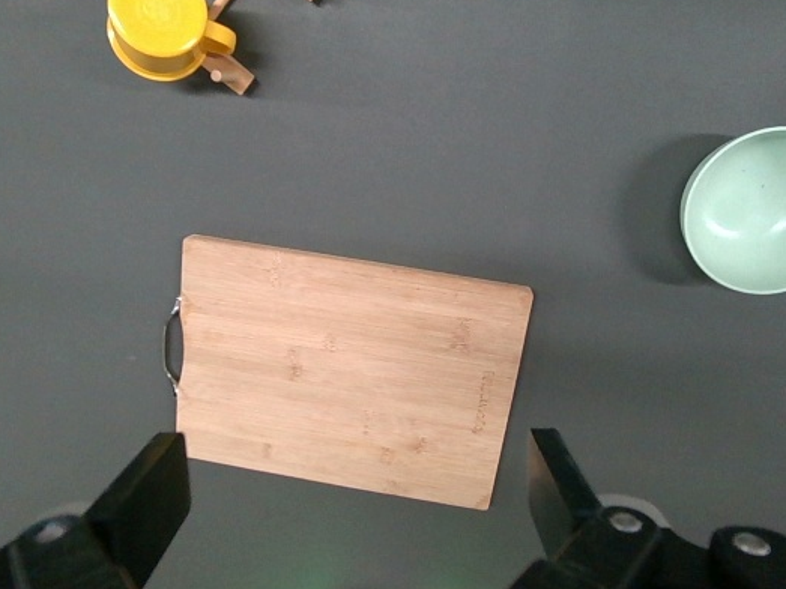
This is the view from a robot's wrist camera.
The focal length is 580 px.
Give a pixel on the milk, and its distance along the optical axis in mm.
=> Not in view.
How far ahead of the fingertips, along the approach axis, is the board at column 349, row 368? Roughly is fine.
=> ~395mm.
